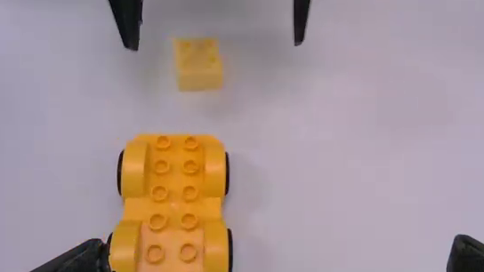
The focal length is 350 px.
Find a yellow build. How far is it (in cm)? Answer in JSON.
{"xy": [172, 240], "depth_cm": 17.7}
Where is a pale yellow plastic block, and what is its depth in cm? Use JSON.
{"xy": [197, 58], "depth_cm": 25.9}
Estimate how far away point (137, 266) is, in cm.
16.3
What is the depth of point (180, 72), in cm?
24.7
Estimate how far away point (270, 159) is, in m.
0.246
